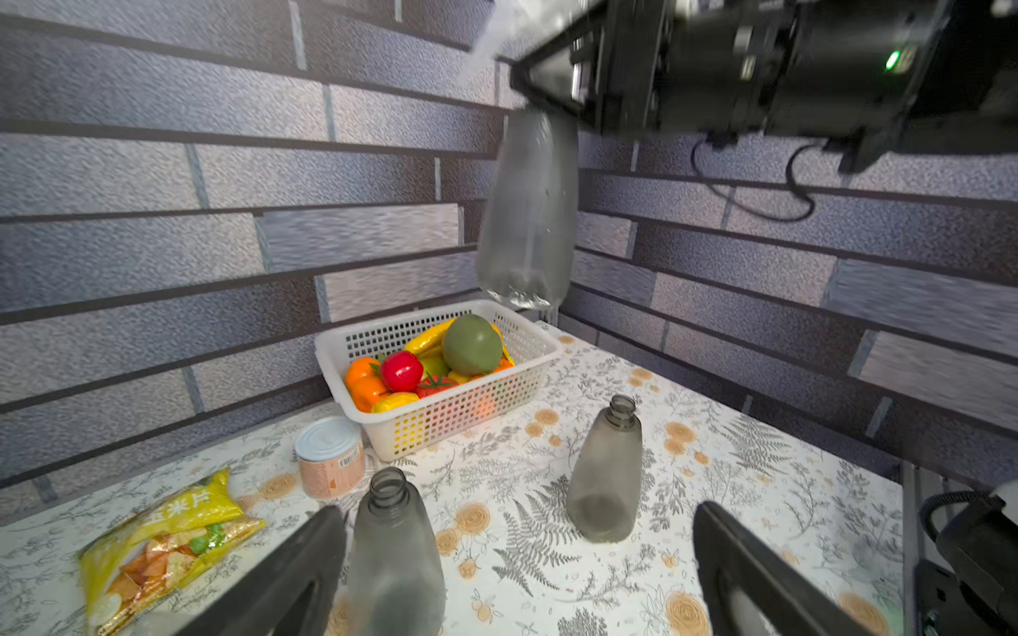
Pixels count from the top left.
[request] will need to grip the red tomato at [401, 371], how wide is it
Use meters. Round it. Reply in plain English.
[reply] The real-world width of the red tomato at [401, 371] is close to 0.06 meters.
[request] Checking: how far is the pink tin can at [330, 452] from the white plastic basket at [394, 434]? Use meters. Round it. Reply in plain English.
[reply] The real-world distance between the pink tin can at [330, 452] and the white plastic basket at [394, 434] is approximately 0.07 meters.
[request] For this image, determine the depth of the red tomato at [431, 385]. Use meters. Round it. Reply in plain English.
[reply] The camera is separated from the red tomato at [431, 385] by 0.54 meters.
